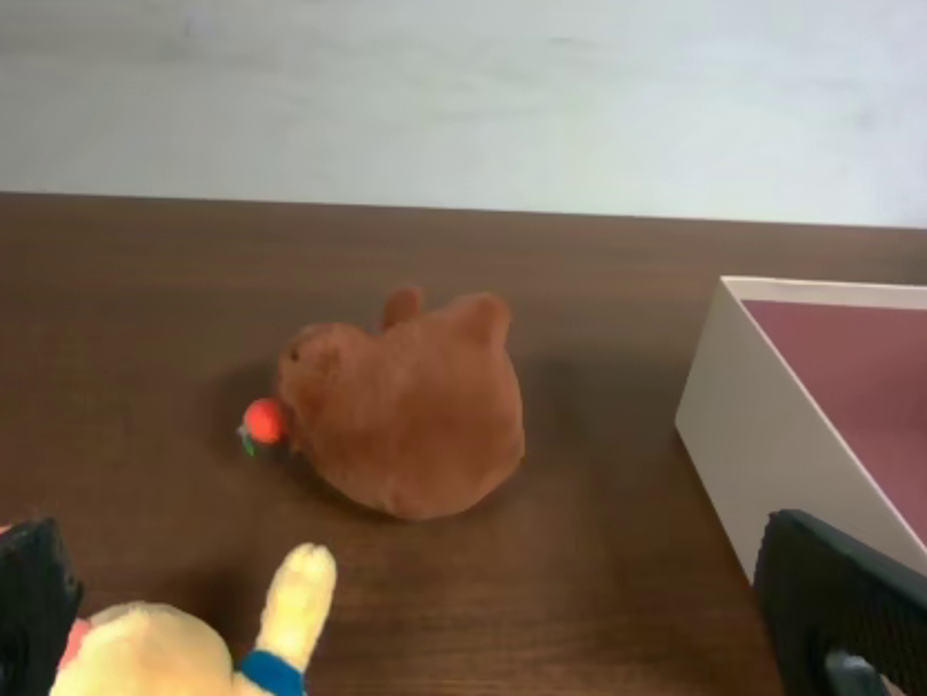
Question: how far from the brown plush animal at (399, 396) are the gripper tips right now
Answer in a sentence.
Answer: Measured at the fingertips, my distance to the brown plush animal at (399, 396) is 20.3 cm.

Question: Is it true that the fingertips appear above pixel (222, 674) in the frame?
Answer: Yes.

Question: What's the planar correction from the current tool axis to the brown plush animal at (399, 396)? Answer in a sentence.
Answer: In the end effector's frame, pointing the fingers straight at the brown plush animal at (399, 396) calls for a shift of 0.9 cm left and 9.6 cm down.

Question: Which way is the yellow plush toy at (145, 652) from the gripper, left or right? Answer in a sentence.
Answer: With respect to the fingers, the yellow plush toy at (145, 652) is located on the left.

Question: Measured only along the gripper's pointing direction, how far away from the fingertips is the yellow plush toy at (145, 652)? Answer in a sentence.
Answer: The yellow plush toy at (145, 652) lies ahead of the gripper tips, along the gripper axis, by 6.3 cm.

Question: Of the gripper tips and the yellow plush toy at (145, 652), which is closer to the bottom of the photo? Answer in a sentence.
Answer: The yellow plush toy at (145, 652) is nearer the bottom of the photo than the gripper tips.

